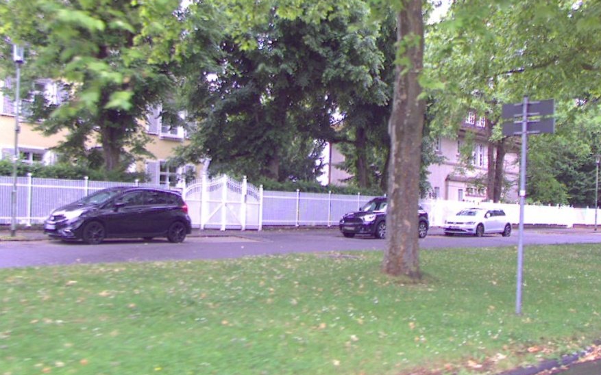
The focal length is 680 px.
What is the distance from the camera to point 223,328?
7037 mm

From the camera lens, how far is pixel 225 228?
26.4 meters

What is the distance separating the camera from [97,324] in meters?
6.76

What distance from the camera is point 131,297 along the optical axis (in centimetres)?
805

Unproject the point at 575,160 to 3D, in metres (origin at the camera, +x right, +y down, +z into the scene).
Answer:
(21.18, -1.96, 52.55)

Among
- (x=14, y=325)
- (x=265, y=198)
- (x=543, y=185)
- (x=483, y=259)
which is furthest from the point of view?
(x=543, y=185)

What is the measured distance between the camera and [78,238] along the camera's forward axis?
18.8 m

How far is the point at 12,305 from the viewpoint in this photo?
729 centimetres

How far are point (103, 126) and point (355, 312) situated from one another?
18.4m

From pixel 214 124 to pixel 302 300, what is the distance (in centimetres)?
2354

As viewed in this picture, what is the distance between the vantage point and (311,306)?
28.3 ft

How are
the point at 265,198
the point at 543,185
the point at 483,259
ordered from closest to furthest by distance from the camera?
the point at 483,259
the point at 265,198
the point at 543,185

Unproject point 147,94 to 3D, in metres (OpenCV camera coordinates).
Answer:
(-5.47, -3.20, 24.59)

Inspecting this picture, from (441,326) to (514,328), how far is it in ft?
2.81

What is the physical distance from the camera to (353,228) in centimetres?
2612

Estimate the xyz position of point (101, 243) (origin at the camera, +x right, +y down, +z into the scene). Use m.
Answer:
(-4.97, 1.36, 16.89)

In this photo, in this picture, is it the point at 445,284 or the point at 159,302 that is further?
the point at 445,284

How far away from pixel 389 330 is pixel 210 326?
207 cm

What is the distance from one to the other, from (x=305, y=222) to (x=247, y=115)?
649 centimetres

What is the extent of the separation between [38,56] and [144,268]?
417 centimetres

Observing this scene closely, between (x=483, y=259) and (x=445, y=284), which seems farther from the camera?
(x=483, y=259)

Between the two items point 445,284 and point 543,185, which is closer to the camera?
point 445,284

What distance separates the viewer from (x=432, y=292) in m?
10.1
